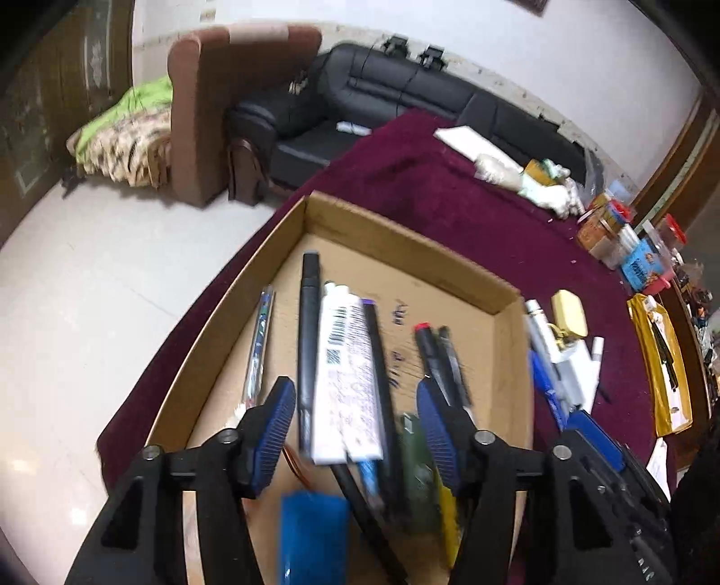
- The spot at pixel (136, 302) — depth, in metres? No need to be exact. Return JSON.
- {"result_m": 0.90}
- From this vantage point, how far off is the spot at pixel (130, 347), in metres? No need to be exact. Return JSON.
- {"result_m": 0.80}
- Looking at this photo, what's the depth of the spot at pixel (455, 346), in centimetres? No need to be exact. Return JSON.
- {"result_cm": 21}
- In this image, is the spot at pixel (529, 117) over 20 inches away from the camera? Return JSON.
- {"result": true}
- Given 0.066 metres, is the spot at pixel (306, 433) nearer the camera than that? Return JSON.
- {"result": false}
